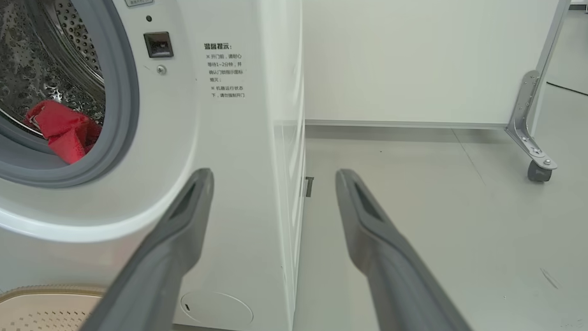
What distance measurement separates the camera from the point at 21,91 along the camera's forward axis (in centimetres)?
47.8

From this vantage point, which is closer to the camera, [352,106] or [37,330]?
[37,330]

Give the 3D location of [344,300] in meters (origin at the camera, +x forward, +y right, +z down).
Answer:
(0.572, 0.089, 0.240)

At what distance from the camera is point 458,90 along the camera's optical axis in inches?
34.22

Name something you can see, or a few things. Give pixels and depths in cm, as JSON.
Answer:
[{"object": "castor", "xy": [539, 166], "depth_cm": 80.6}]

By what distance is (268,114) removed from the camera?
0.272 meters

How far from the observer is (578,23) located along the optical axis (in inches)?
82.28

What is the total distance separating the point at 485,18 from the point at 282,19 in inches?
26.42

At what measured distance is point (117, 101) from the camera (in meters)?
0.282

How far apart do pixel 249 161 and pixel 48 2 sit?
2.000 ft

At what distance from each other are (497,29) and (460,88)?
15.4 centimetres

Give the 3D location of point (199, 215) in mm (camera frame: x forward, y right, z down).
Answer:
(90, -28, 14)

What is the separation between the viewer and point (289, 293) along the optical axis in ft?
1.508

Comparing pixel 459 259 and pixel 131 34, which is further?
pixel 459 259

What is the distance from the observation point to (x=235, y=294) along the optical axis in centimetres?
43.1

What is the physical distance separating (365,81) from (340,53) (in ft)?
0.332

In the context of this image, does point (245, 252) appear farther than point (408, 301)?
Yes

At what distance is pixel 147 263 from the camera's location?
7.0 centimetres
